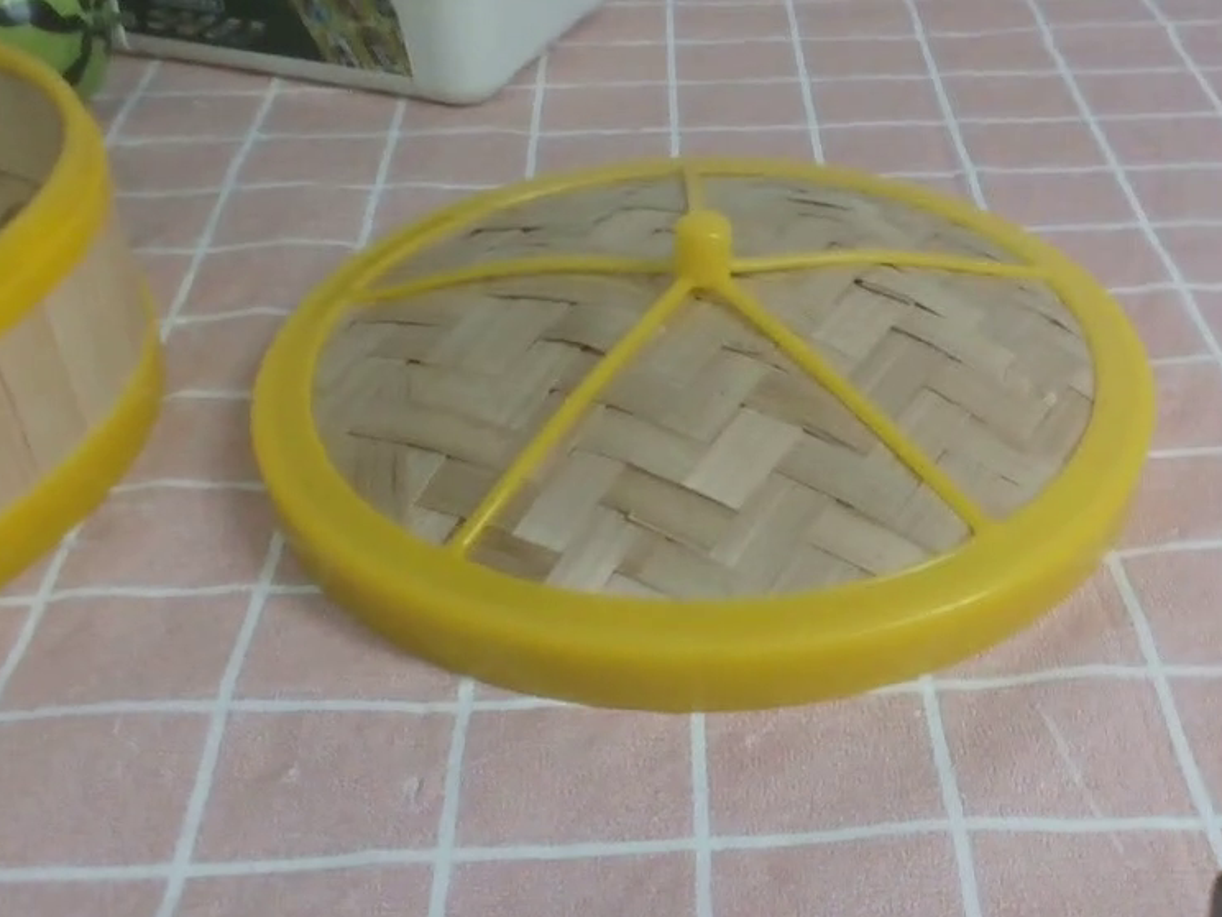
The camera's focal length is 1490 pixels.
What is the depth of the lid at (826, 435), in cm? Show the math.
Physical span ≈ 21.2 cm
Edge pixels: (257, 435), (1148, 435)
Span in the image = 1148 - 257 = 891 px
Distance = focal length * physical span / span in the image = 1490 * 21.2 / 891 = 35.5 cm
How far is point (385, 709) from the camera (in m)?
0.31
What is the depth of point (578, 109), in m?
0.53
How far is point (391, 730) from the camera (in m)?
0.31
